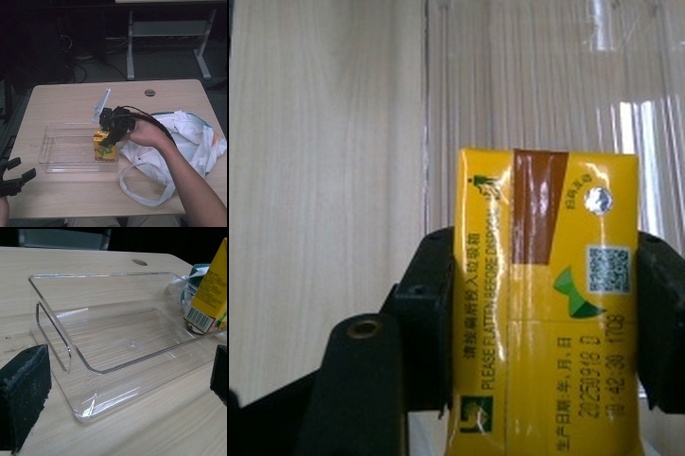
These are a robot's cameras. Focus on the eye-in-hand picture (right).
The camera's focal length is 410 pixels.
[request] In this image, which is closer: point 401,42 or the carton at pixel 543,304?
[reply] carton at pixel 543,304
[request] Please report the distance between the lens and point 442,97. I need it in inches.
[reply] 10.7
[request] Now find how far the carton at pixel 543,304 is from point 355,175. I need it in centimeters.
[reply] 21.3
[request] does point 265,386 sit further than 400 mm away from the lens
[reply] nope
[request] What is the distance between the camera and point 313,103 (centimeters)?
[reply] 27.8
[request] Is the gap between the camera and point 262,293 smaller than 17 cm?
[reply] nope
